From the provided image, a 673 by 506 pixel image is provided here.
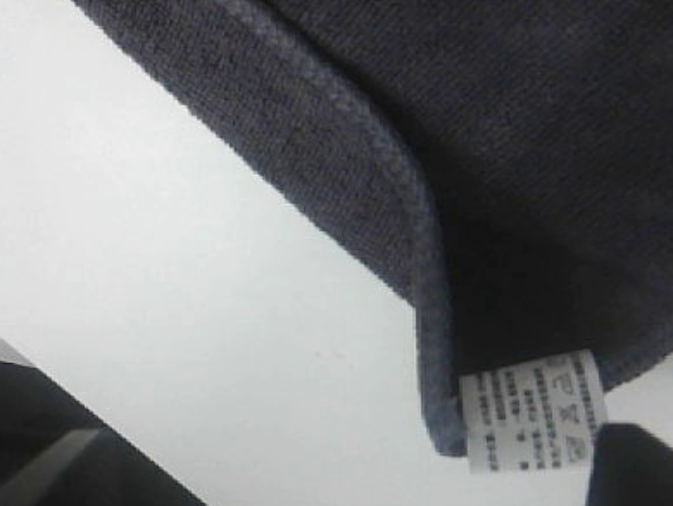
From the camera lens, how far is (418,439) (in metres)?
0.20

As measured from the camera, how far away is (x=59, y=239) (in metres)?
0.23

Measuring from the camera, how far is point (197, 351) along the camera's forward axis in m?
0.23

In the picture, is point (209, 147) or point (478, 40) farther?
point (209, 147)

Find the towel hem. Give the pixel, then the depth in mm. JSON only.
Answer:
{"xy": [327, 126], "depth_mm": 168}

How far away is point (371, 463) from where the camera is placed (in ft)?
0.69

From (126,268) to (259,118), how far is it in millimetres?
72

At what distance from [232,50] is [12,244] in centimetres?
11.0

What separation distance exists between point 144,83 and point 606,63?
103mm

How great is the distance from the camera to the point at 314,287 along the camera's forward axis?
0.640 feet

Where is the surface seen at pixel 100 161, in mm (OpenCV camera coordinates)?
(-58, -23, 214)

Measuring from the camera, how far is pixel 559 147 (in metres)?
0.15

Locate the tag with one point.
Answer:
(535, 415)

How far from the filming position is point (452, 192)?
16.2 cm

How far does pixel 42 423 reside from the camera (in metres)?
0.45

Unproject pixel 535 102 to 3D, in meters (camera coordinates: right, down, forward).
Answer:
(0.034, -0.026, 0.149)

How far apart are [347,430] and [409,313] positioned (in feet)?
0.14

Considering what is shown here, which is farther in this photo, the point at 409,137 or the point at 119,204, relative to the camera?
the point at 119,204

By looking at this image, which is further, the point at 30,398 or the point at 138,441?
the point at 30,398
